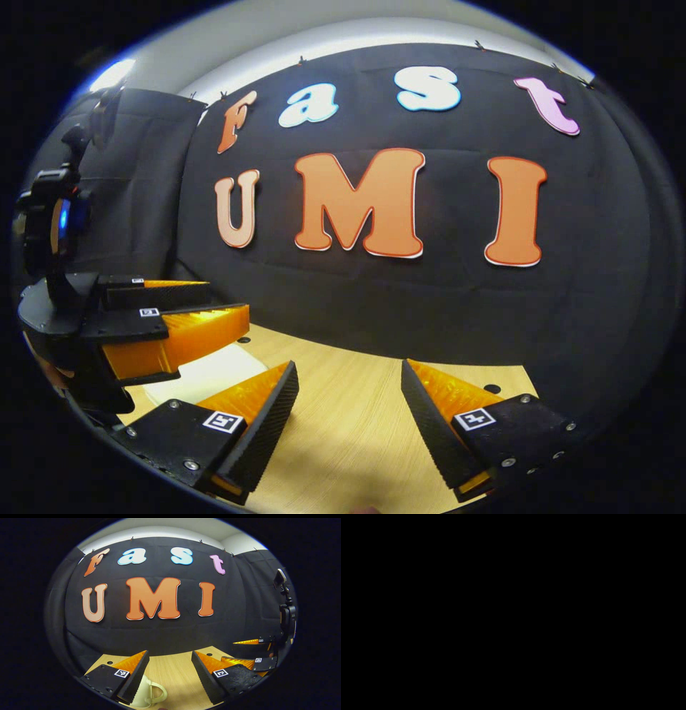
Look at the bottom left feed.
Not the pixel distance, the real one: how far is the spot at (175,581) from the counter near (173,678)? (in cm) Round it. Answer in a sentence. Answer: The distance from the spot at (175,581) to the counter near (173,678) is 73 cm.
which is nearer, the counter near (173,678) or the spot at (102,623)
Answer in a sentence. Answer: Between the counter near (173,678) and the spot at (102,623), the one that comes first in depth is the counter near (173,678).
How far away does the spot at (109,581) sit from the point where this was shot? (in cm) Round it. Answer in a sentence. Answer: The photo places the spot at (109,581) at a depth of 46 cm.
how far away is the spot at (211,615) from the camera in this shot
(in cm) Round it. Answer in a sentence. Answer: The estimated depth of the spot at (211,615) from the camera is 67 cm.
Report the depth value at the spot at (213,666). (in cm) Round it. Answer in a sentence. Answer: Along the camera's viewing axis, the spot at (213,666) is 7 cm out.
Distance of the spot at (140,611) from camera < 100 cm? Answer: Yes
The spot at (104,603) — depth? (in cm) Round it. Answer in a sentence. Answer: Looking through the camera, the spot at (104,603) is about 48 cm away.
